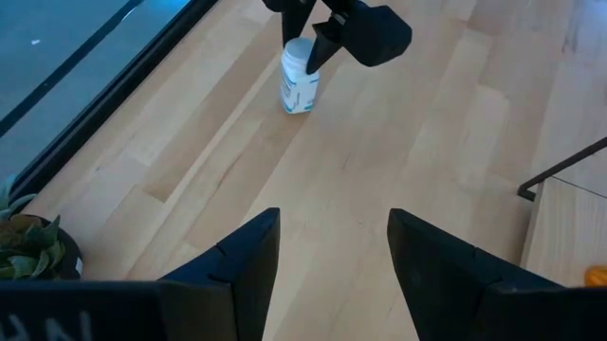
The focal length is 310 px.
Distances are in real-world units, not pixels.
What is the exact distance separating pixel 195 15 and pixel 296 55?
0.25m

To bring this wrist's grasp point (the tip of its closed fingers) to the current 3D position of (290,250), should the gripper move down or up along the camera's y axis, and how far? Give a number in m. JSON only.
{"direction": "down", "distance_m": 0.068}

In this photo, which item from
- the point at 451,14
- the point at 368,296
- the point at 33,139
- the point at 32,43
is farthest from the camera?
the point at 32,43

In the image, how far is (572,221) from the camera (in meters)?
0.31

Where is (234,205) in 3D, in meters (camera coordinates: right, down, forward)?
(-0.086, 0.038, 0.369)

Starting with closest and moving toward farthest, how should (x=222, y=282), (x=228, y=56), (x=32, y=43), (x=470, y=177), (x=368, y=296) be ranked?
(x=222, y=282) → (x=368, y=296) → (x=470, y=177) → (x=228, y=56) → (x=32, y=43)

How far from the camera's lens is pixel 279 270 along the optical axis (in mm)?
337

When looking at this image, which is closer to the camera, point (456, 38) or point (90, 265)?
point (90, 265)

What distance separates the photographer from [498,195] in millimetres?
368

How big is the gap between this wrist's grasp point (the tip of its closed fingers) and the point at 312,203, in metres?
0.26

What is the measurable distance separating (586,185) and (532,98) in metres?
0.13

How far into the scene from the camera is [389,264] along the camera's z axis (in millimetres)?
338

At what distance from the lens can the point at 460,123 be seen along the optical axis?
410 millimetres

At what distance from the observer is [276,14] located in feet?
1.64

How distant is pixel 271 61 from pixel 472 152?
308 millimetres

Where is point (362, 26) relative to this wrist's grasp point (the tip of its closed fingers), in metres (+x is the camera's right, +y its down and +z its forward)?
(0.036, -0.138, 0.139)

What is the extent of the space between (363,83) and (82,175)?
15.45 inches

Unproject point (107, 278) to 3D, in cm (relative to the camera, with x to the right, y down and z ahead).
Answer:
(-22.0, 11.6, 33.6)

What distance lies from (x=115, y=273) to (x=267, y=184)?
0.20 m

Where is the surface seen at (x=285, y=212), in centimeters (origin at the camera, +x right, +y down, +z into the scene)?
(-2.4, 4.7, 36.4)

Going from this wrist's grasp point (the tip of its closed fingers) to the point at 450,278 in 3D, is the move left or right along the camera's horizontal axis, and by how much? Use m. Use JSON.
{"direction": "right", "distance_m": 0.022}

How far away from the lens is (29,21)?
1.86 meters

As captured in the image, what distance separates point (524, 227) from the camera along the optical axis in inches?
13.83

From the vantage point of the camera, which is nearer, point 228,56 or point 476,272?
point 476,272

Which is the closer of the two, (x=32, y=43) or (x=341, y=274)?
(x=341, y=274)

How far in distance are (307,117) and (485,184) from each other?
239 mm

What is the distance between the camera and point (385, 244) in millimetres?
346
